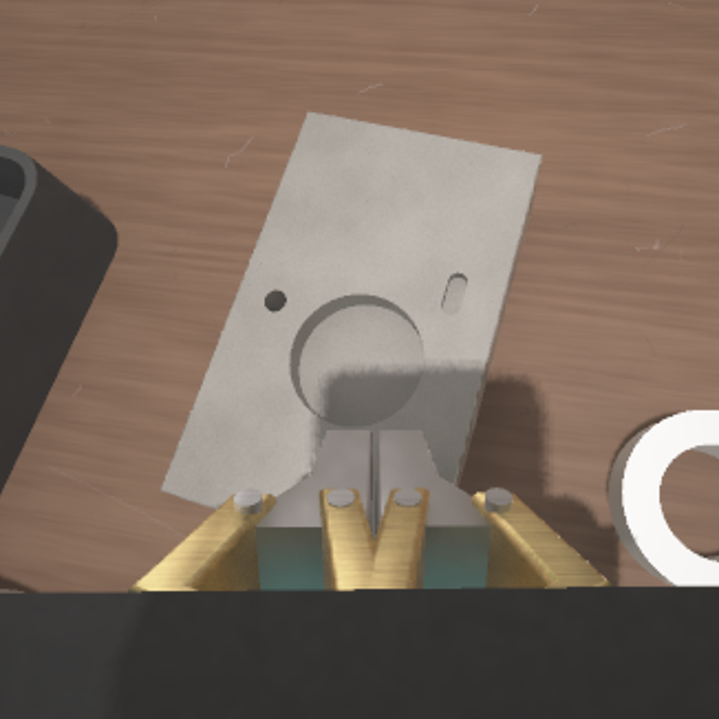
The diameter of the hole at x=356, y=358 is 4.0 cm.
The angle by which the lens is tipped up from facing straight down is 17 degrees.
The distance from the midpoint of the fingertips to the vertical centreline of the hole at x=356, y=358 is 3.5 cm.
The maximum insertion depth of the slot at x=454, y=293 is 0.4 cm.
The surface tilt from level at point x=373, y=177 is 0 degrees.
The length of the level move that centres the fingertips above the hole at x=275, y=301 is 6.4 cm.
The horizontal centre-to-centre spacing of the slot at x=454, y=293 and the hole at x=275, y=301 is 5.5 cm.
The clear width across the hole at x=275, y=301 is 0.7 cm.
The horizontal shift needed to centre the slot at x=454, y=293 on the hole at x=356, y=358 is 3.5 cm.
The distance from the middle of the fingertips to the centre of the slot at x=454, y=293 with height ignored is 5.5 cm.
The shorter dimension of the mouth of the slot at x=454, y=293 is 0.6 cm.
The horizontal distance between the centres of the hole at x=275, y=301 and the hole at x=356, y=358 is 3.2 cm.
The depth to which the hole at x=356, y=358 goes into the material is 1.0 cm.
